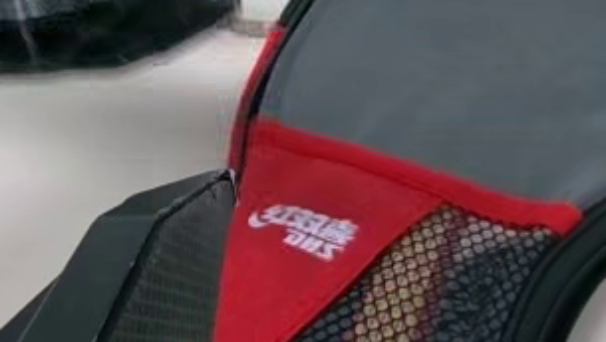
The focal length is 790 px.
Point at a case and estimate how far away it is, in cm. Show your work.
Location: (479, 102)
Edge pixels: (235, 135), (574, 318)
Apparent size = √((574 - 235)² + (318 - 135)²) = 385 px
Real size ≈ 13.7 cm
Distance = focal length · real size / apparent size = 790 · 13.7 / 385 = 28.1 cm
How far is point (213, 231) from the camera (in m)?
0.096
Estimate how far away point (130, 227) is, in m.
0.077
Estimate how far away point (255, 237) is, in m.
0.259
